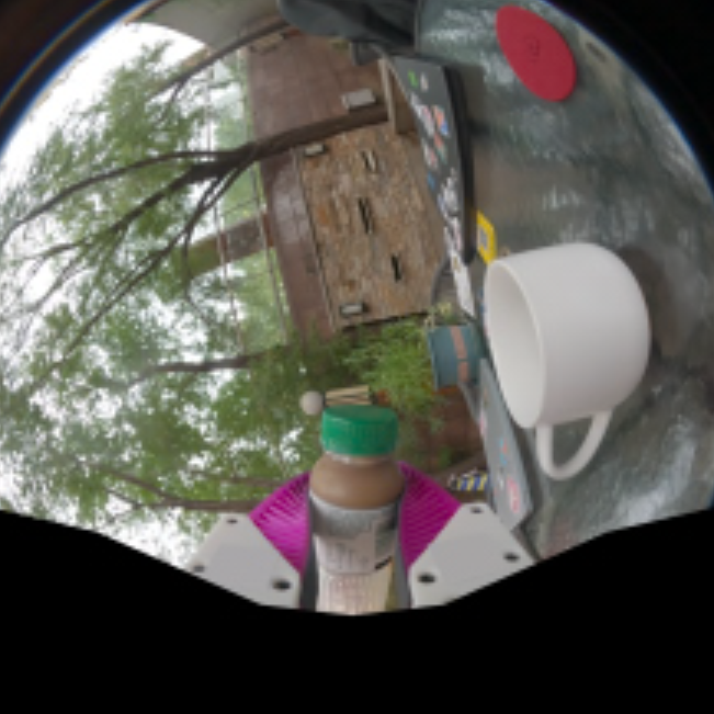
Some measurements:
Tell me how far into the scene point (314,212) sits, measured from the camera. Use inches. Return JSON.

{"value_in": 138.9}

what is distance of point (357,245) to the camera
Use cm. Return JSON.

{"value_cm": 349.1}

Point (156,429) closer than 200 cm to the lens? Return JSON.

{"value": false}

